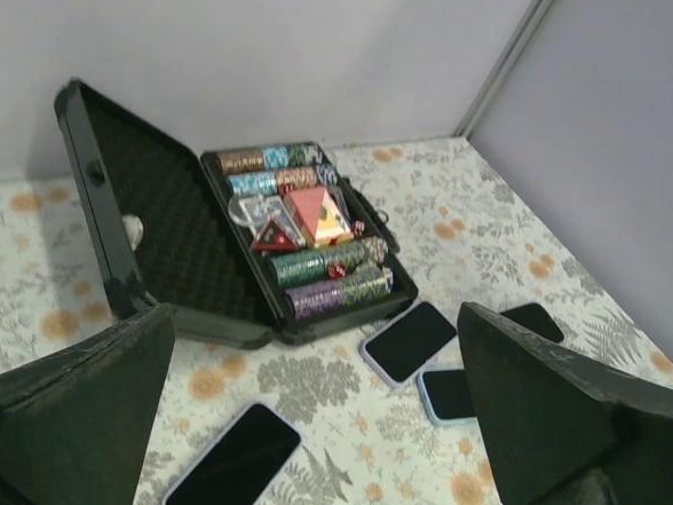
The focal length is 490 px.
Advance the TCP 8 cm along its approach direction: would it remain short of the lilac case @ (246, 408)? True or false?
true
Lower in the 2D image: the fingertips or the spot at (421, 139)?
the fingertips
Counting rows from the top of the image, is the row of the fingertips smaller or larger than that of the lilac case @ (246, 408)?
smaller
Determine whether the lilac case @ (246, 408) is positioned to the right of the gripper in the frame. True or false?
false
